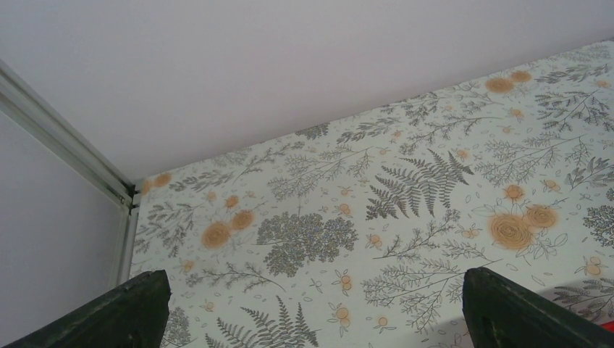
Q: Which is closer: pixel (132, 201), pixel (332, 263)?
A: Pixel (332, 263)
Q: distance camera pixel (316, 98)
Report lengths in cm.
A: 50 cm
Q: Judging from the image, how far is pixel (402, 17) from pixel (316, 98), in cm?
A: 17 cm
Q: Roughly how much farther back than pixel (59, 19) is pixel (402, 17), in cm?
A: 8 cm
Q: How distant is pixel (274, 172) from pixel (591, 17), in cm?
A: 56 cm
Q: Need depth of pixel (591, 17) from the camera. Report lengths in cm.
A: 49 cm
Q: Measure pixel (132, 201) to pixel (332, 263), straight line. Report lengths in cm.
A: 37 cm
